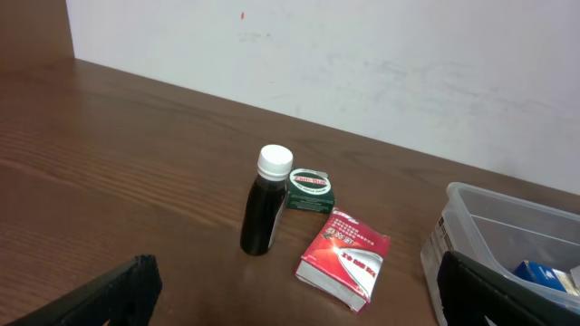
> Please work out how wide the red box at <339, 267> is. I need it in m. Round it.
It's about 0.07 m across.
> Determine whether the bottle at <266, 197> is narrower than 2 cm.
No.
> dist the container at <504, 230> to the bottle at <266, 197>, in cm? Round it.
Estimated: 27 cm.
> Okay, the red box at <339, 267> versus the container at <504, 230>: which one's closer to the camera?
The red box is nearer the lens.
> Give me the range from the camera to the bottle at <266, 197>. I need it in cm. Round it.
The camera is 26 cm from the bottle at <266, 197>.
